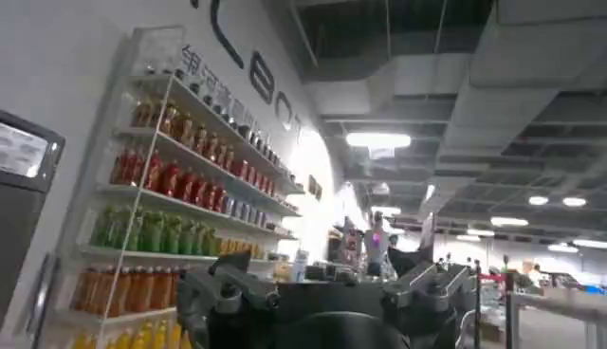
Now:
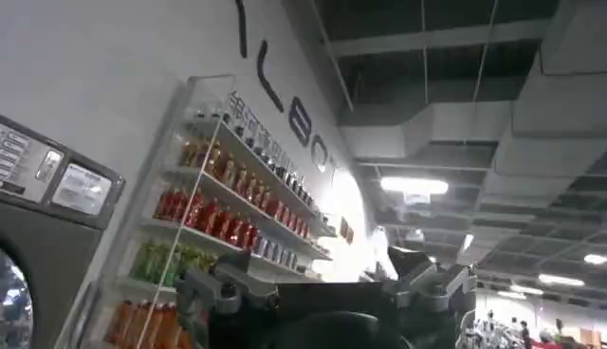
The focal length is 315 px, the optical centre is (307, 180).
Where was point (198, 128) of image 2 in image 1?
[150, 85]
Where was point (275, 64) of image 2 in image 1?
[231, 15]
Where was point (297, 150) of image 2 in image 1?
[260, 107]
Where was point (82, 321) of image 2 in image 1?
[45, 291]
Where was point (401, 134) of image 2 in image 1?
[366, 89]
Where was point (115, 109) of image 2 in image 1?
[49, 65]
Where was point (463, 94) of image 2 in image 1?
[424, 46]
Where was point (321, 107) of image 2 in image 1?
[283, 62]
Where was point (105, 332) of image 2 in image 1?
[71, 299]
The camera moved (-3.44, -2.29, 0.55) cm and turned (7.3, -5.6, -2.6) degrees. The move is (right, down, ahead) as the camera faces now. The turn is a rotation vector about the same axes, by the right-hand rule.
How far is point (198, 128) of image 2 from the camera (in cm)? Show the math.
Same point in image 1: (150, 85)
Lens distortion: small
Corrected for the turn = (150, 85) rotated by (-7.3, 5.6, 2.6) degrees = (194, 125)
Parallax in x = 194 - 198 = -4 px, too small to triangulate
Depth ≈ 190.8 cm
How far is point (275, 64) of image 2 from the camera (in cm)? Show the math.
Same point in image 1: (231, 15)
Lens distortion: small
Corrected for the turn = (231, 15) rotated by (-7.3, 5.6, 2.6) degrees = (272, 63)
Parallax in x = 272 - 275 = -3 px, too small to triangulate
Depth ≈ 307.1 cm
